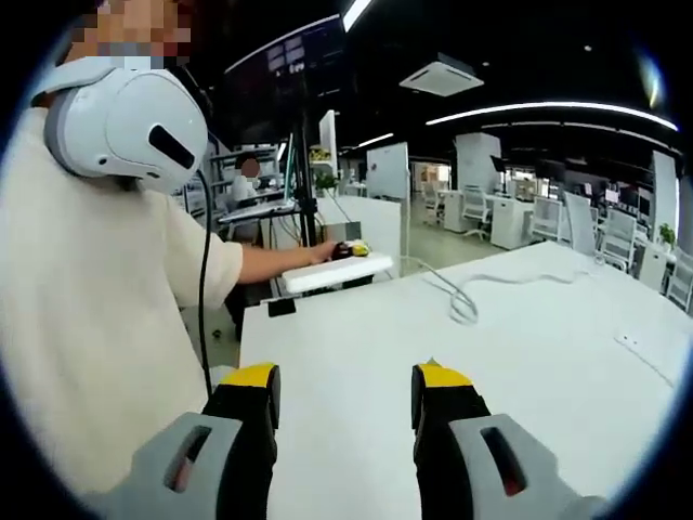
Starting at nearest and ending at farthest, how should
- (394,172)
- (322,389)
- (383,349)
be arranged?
(322,389), (383,349), (394,172)

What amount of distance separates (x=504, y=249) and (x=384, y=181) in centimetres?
213.5

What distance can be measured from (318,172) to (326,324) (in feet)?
10.205

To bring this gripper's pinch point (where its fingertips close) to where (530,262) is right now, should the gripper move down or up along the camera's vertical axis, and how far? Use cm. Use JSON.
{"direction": "up", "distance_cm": 5.7}

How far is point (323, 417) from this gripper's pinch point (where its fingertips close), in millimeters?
120

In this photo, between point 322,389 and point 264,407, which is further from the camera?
point 322,389

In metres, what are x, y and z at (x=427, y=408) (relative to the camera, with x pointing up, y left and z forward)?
(-0.050, -0.028, 0.063)

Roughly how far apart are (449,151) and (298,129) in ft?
16.586

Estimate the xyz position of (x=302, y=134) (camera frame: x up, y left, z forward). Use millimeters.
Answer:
(515, 173, 802)

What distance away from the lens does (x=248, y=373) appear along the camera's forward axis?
0.090 meters

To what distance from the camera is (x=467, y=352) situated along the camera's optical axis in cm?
25.5

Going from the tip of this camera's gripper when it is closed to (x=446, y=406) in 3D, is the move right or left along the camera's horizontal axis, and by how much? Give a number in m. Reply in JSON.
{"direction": "right", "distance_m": 0.024}

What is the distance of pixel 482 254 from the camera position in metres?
2.765

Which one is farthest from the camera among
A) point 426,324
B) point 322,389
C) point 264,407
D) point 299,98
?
point 299,98

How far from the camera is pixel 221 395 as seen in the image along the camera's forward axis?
70 mm

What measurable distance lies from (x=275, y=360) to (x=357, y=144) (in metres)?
5.161

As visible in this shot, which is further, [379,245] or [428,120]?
[428,120]

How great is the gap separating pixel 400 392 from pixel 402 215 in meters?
2.232

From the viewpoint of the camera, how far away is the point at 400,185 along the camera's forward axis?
87.42 inches

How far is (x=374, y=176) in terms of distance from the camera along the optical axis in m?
2.730

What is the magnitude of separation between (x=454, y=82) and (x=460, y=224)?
2461 millimetres

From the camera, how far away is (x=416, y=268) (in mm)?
2439

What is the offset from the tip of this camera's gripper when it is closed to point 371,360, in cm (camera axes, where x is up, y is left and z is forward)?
(-6.6, -2.1, 13.8)

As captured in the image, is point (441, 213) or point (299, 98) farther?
point (441, 213)

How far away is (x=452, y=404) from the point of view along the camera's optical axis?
62 millimetres

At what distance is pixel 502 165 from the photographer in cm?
340.2

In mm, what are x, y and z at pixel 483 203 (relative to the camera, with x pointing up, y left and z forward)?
(976, -2239, 3136)
